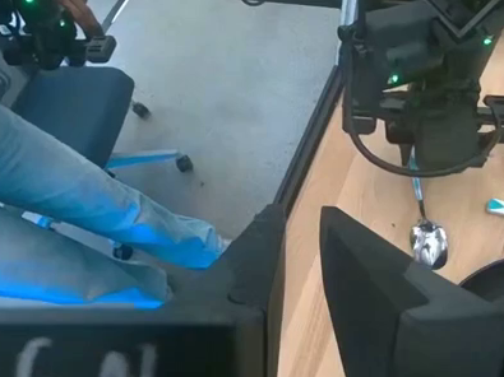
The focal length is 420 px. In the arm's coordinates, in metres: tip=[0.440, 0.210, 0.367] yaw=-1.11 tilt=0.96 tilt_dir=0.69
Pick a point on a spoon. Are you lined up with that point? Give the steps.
Spoon: pixel (429, 238)
Spot straight below the gripper: (392, 369)
Offset right in the image ≈ 0.059 m
Offset up in the image ≈ 0.126 m
Image right, in the arm's axes = (cos(yaw), sin(yaw)) = (cos(-1.11), sin(-1.11)) = (0.445, -0.896)
Image up, in the arm's axes = (-sin(yaw), cos(yaw)) = (0.896, 0.445)
Move = offset right * image right + offset up * image up = 0.059 * (0.445, -0.896) + 0.126 * (0.896, 0.445) = (0.139, 0.003) m
New position = tip + move = (0.440, 0.210) + (0.139, 0.003) = (0.579, 0.213) m
Distance to move = sqrt(0.139^2 + 0.003^2) = 0.139 m
Lined up (within 0.02 m)? 0.139 >= 0.02, so no
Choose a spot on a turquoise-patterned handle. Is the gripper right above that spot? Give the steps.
Turquoise-patterned handle: pixel (500, 208)
Spot straight below the gripper: (392, 369)
Offset right in the image ≈ 0.138 m
Offset up in the image ≈ 0.152 m
Image right, in the arm's axes = (cos(yaw), sin(yaw)) = (cos(-1.11), sin(-1.11)) = (0.445, -0.896)
Image up, in the arm's axes = (-sin(yaw), cos(yaw)) = (0.896, 0.445)
Move = offset right * image right + offset up * image up = 0.138 * (0.445, -0.896) + 0.152 * (0.896, 0.445) = (0.198, -0.056) m
New position = tip + move = (0.440, 0.210) + (0.198, -0.056) = (0.638, 0.154) m
Distance to move = sqrt(0.198^2 + (-0.056)^2) = 0.206 m
Lined up (within 0.02 m)? 0.206 >= 0.02, so no
